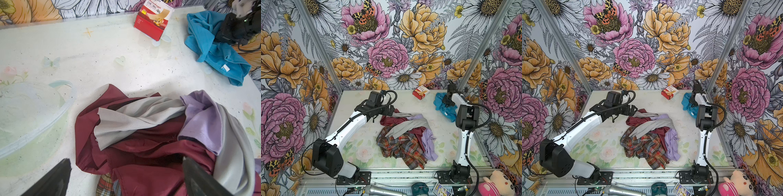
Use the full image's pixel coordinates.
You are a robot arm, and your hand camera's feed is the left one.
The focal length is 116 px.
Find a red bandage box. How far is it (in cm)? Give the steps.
Location: (153, 21)
Edge pixels: (140, 9), (166, 25)
Size in pixels = √((166 − 140)² + (25 − 9)²) = 31 px
Physical size ≈ 10.4 cm
Distance = focal length × physical size / size in pixels = 116 × 10.4 / 31 = 38.9 cm
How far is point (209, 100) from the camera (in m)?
0.25
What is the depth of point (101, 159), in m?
0.24
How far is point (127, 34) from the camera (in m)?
0.41
